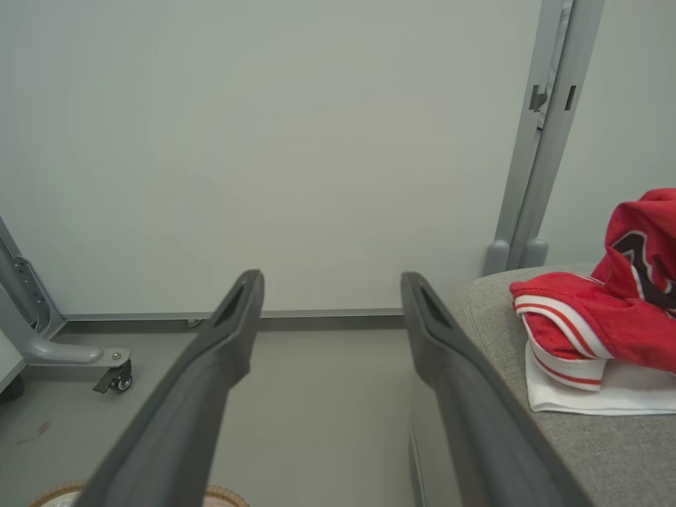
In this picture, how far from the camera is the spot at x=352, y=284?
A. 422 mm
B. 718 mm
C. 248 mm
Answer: B
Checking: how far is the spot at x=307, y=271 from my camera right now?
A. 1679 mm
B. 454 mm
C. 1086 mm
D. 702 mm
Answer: D
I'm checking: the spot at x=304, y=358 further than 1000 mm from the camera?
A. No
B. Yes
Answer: A
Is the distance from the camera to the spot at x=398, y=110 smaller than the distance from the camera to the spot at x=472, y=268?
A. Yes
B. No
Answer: A
